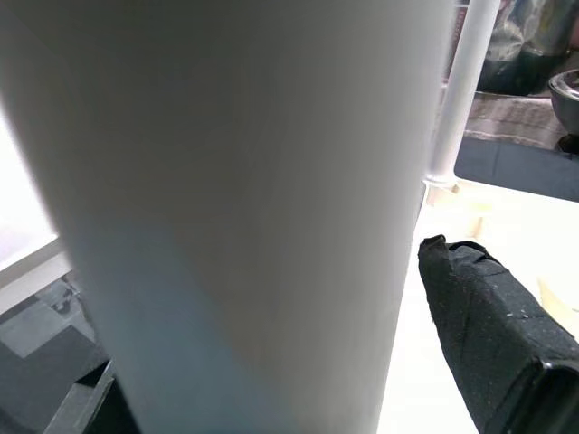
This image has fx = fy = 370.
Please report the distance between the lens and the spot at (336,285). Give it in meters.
The depth is 0.052 m.
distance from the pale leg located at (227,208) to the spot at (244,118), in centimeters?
Straight line: 1.0 cm.
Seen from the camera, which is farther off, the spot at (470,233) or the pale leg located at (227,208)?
That's the spot at (470,233).
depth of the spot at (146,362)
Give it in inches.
About 2.1 in from the camera.
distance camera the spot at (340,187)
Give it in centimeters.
That's 4.5 cm.
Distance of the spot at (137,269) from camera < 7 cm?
Yes.
